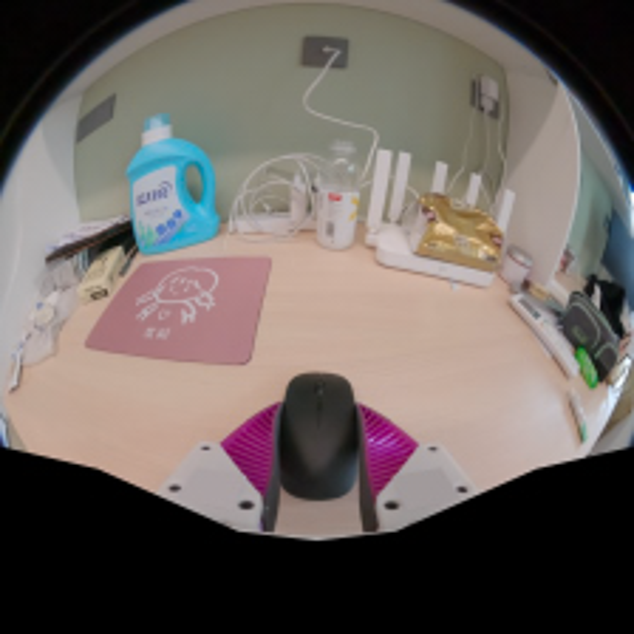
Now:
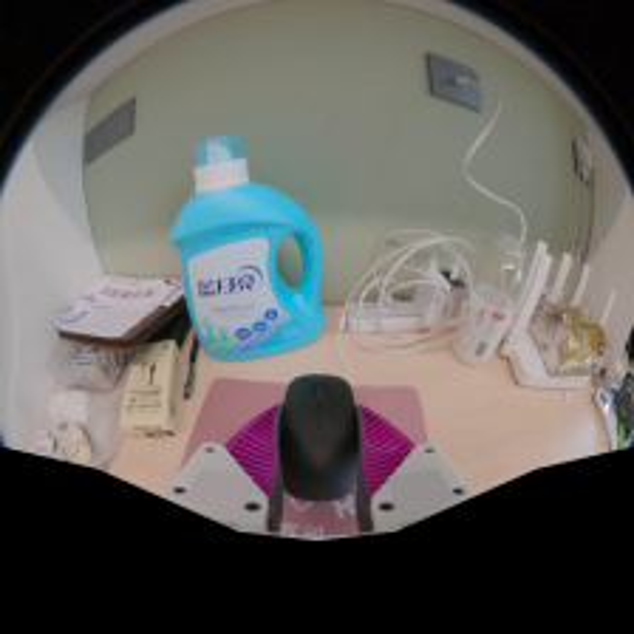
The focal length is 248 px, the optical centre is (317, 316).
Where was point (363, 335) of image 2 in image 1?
[247, 234]
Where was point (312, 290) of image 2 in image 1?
[207, 201]
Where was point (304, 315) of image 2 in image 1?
[201, 216]
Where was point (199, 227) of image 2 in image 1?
[140, 163]
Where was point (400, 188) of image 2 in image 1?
[274, 130]
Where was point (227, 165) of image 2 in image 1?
[159, 129]
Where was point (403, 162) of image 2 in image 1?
[276, 114]
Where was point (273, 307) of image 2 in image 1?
[178, 208]
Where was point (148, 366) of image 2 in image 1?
[102, 259]
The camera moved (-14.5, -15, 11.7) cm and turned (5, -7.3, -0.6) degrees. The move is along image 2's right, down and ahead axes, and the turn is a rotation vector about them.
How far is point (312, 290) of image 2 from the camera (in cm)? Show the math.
In image 1: (207, 201)
Lens distortion: too large to triangulate
Depth ≈ 32.3 cm
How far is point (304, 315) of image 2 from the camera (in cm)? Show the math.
In image 1: (201, 216)
Lens distortion: too large to triangulate
Depth ≈ 32.4 cm
